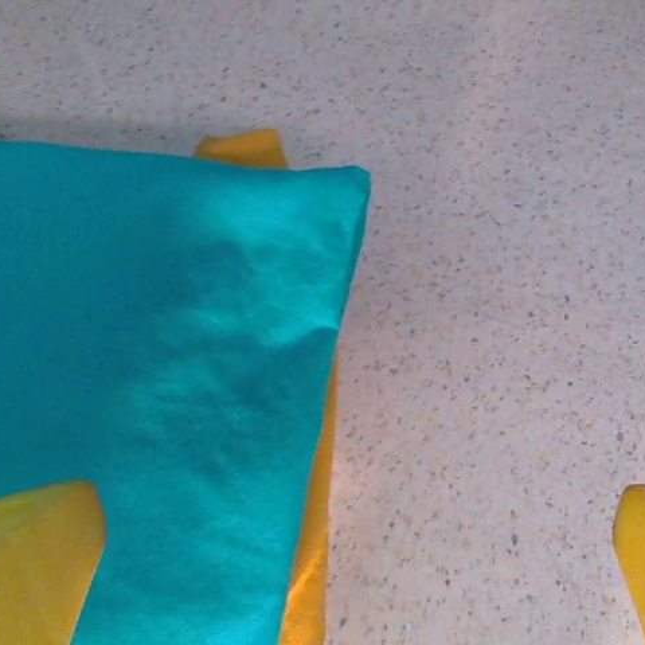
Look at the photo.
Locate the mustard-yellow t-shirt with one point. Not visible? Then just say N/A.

(311, 551)

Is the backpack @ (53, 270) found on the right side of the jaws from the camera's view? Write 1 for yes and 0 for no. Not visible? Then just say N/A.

N/A

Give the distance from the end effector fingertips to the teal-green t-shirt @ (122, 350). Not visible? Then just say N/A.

~11.7 centimetres

